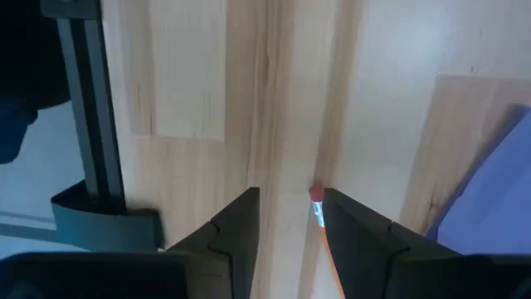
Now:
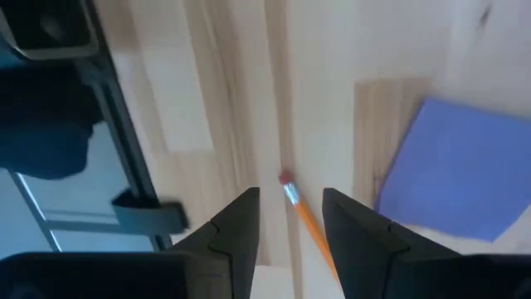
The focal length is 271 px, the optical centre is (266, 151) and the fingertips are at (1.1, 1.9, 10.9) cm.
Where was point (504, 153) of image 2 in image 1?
out of view
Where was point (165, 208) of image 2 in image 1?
[135, 216]
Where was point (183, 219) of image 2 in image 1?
[159, 234]
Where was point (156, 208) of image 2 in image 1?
[120, 214]
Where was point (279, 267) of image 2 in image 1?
out of view
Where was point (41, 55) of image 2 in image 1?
out of view
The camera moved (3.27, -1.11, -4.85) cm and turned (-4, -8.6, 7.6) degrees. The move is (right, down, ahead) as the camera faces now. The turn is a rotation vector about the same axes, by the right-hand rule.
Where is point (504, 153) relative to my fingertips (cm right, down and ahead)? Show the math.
Same point in image 1: out of view, so can't triangulate
Estimated depth ≈ 14.0 cm
Right of the camera ≈ 12.5 cm
Down from the camera ≈ 0.1 cm
Offset = (right, down, depth) − fingertips = (12.5, 0.1, 14.0) − (1.1, 1.9, 10.9) = (11.4, -1.8, 3.1) cm
Would closing now pinch that exact spot? no
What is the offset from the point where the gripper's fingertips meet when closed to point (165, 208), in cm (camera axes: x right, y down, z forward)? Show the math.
Same point in image 1: (135, 216)
Lens distortion: small
Without the rotation = (135, 216) rotated by (4, 8.6, -7.6) degrees = (191, 206)
Parallax in x = 191 − 165 = 26 px
Pixels from centre = 191 − 266 = -75 px
Depth = (focal length × move right − pixels from centre × move ahead) / parallax = (271 × 3.27 − (-75) × (-4.85)) / 26 = (886.17 − 363.75) / 26 = 522.42 / 26 = 20.1 cm
Right of the camera = (x − centre x) × depth / focal length = (165 − 266) × 20.1 / 271 = -7.5 cm
Down from the camera = (y − centre y) × depth / focal length = (208 − 151) × 20.1 / 271 = 4.2 cm
Offset = (right, down, depth) − fingertips = (-7.5, 4.2, 20.1) − (1.1, 1.9, 10.9) = (-8.6, 2.3, 9.2) cm
Would closing now pinch that exact spot? no
